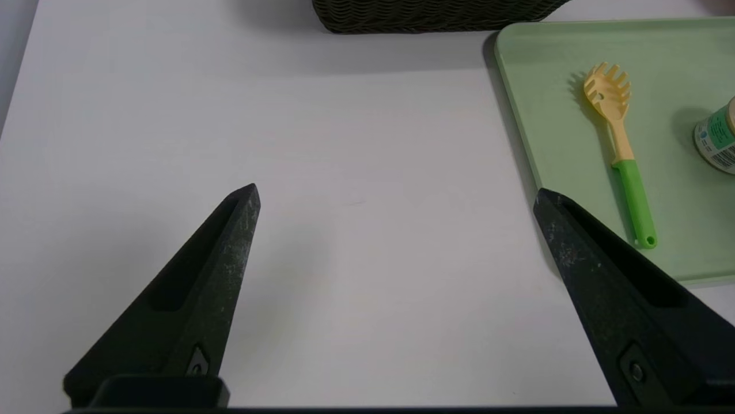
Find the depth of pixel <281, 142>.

approximately 31.0 centimeters

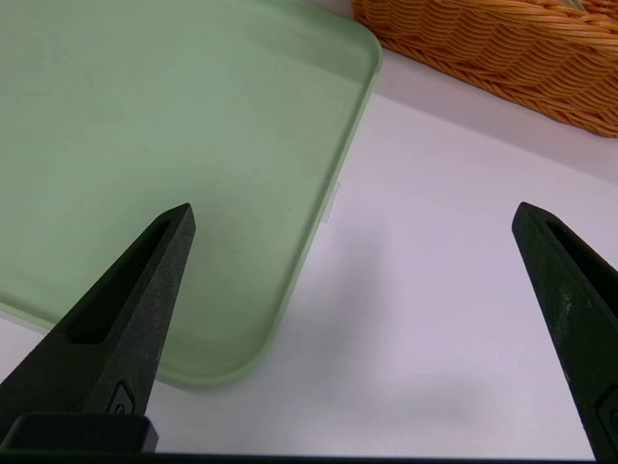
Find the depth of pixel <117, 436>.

approximately 5.5 centimeters

